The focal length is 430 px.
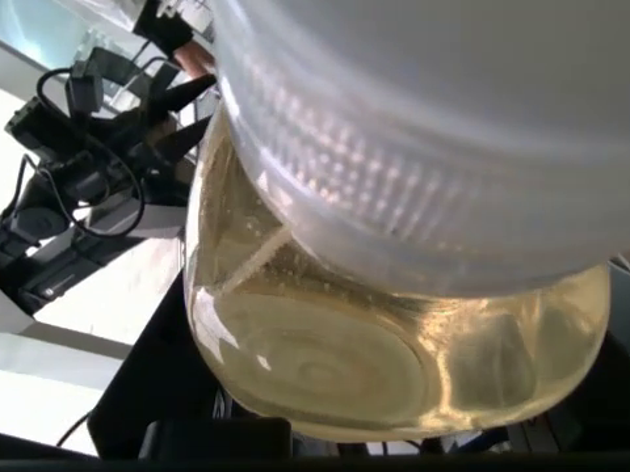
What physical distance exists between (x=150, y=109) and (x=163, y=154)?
70 millimetres

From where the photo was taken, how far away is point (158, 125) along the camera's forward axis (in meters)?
0.54

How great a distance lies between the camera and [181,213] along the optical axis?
0.58 meters

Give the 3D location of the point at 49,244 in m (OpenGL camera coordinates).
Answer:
(-0.385, -0.012, -0.616)

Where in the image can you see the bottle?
(419,262)

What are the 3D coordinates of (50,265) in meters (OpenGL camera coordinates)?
(-0.387, -0.043, -0.621)

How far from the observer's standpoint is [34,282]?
62.3 centimetres

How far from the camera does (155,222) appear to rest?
1.884 ft

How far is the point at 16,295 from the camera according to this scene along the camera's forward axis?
2.035 feet

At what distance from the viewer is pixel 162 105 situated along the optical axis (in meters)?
0.55

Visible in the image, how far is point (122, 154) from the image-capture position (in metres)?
0.53

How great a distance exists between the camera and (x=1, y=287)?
2.006ft
